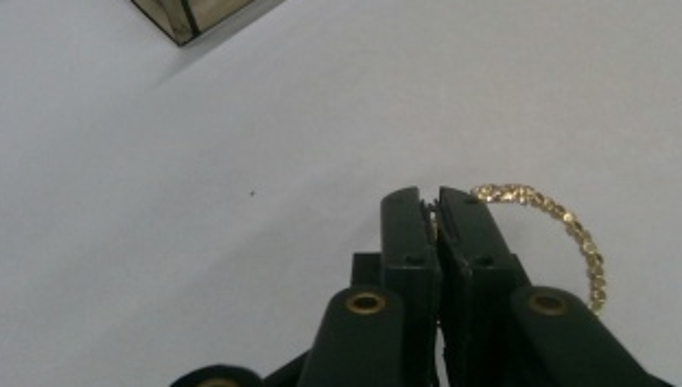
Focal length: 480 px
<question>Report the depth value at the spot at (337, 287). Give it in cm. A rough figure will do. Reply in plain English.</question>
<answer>The distance between the lens and the spot at (337, 287) is 13 cm.</answer>
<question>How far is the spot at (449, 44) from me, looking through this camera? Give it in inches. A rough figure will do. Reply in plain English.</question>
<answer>The spot at (449, 44) has a depth from the camera of 7 in.</answer>
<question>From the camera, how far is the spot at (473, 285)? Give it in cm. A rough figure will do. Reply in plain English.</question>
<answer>The spot at (473, 285) appears at a camera distance of 7 cm.</answer>
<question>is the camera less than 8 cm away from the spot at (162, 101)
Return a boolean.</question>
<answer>false</answer>
